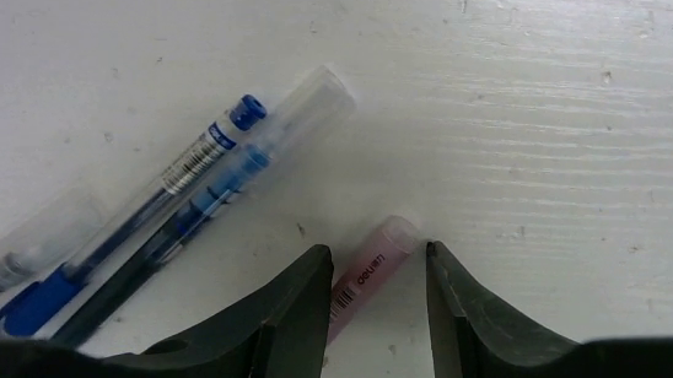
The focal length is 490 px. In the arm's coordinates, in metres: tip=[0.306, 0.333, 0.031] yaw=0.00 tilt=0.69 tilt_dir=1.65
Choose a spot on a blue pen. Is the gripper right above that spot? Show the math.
Blue pen: pixel (44, 297)
Where the gripper would land: (378, 254)
Error right in the picture ≈ -0.107 m
Error up in the picture ≈ -0.014 m
Picture right, in the arm's axes = (cos(yaw), sin(yaw)) = (cos(0.00), sin(0.00)) = (1.000, 0.000)
Picture up, in the arm's axes = (-sin(yaw), cos(yaw)) = (0.000, 1.000)
Move = error right × picture right + error up × picture up = -0.107 × (1.000, 0.000) + (-0.014) × (0.000, 1.000) = (-0.107, -0.014) m
Target = tip + move = (0.306, 0.333) + (-0.107, -0.014) = (0.199, 0.319) m
Distance to move = √((-0.107)² + (-0.014)²) = 0.108 m
Lined up (within 0.02 m)? 0.108 ≥ 0.02, so no
